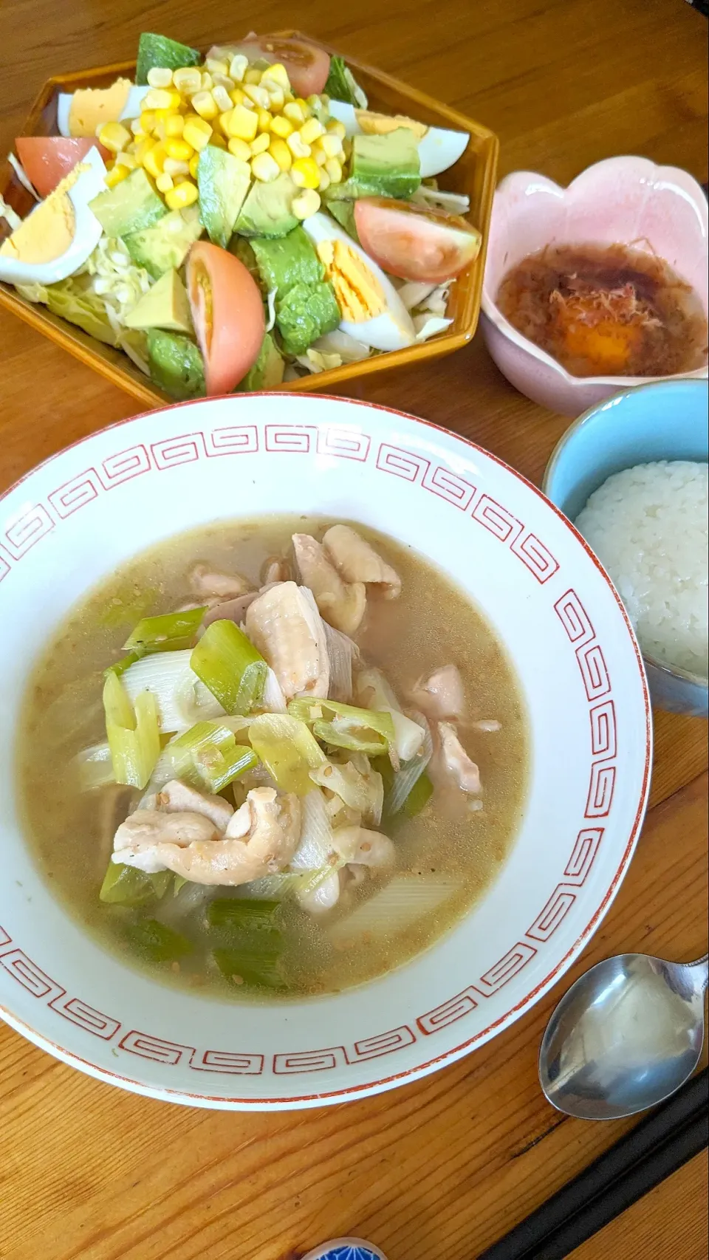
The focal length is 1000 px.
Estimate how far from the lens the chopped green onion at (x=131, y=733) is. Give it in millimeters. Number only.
312
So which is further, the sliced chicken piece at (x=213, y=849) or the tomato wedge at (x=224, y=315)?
tomato wedge
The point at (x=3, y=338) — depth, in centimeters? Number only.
39.0
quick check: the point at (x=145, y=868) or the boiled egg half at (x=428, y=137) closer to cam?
point at (x=145, y=868)
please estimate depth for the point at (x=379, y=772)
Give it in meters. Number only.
0.324
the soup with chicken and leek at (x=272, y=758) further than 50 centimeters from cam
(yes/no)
no
